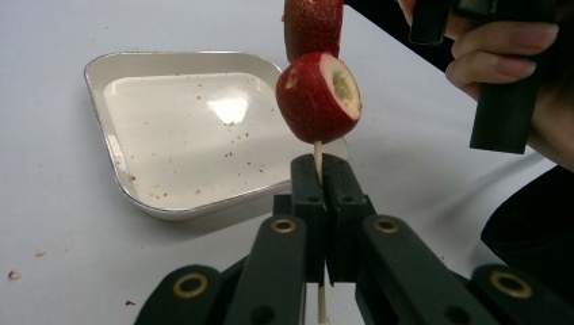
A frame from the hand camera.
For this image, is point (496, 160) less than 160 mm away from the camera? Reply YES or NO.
NO

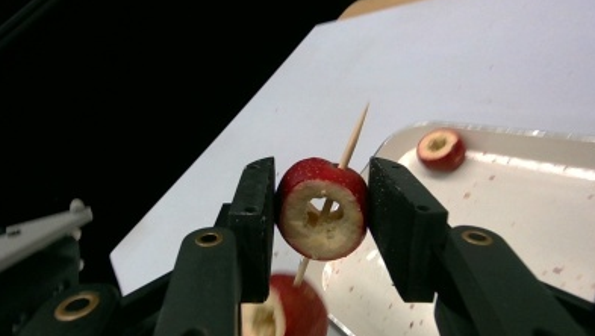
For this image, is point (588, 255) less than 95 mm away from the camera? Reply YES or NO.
NO

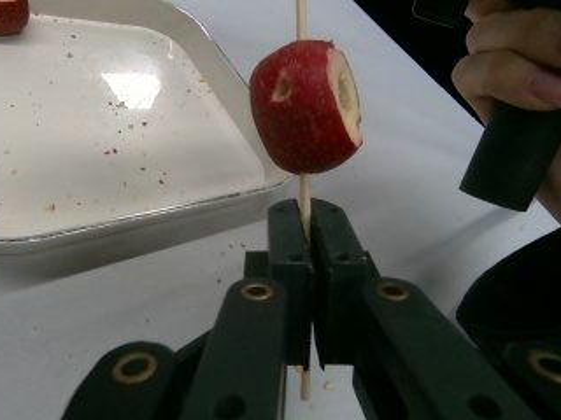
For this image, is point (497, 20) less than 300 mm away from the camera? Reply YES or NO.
YES

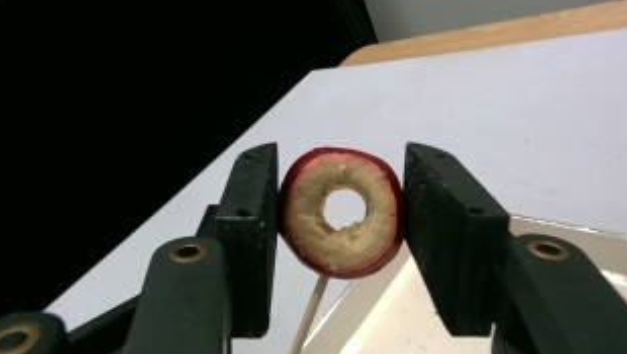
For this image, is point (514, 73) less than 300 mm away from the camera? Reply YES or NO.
NO

